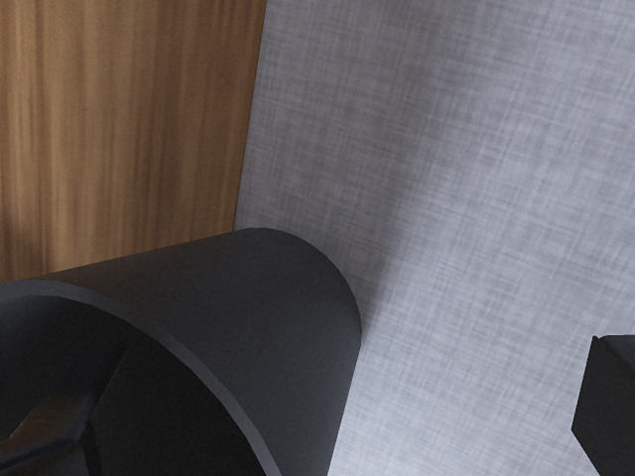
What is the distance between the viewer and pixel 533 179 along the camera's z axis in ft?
0.430

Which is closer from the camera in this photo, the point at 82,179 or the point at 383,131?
the point at 383,131

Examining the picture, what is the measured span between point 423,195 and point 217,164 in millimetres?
64

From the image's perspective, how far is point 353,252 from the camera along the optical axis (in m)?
0.156

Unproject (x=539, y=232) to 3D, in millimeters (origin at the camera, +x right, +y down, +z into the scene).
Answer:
(57, -1, 134)

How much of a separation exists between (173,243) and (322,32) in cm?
8.5

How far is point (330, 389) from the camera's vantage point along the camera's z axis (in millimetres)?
119

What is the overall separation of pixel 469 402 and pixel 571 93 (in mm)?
90

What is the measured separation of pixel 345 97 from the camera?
143 mm

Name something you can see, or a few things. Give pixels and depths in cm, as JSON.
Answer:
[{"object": "cup", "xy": [219, 323], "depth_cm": 9.6}]

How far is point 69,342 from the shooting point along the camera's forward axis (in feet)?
0.458

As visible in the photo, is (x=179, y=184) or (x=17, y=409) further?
(x=179, y=184)

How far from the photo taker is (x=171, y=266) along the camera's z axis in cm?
10.9

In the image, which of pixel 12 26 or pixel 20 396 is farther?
pixel 12 26

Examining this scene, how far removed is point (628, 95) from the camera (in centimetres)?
11.8

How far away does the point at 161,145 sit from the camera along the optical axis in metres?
0.169

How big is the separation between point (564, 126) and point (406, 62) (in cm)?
4.1

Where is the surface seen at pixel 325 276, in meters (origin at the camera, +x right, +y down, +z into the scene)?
(0.002, 0.011, 0.147)
